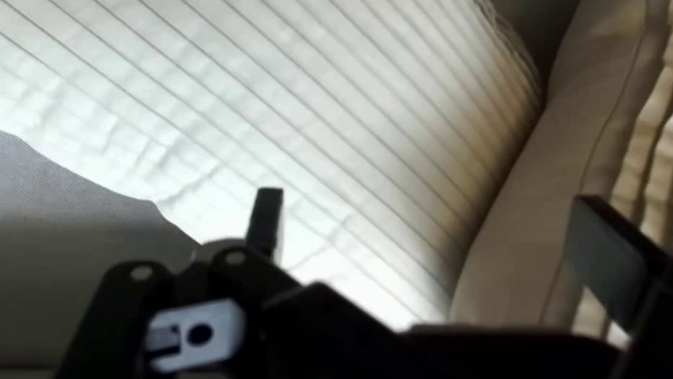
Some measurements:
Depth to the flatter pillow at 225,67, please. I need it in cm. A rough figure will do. It's about 27 cm away.
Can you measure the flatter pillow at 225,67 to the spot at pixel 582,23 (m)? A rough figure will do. About 0.26 m apart.
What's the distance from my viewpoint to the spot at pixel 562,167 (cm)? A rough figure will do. Maybe 30 cm.
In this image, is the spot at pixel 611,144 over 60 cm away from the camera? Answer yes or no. no
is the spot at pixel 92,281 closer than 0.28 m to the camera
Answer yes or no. no
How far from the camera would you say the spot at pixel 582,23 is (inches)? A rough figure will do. The depth is 15 in.
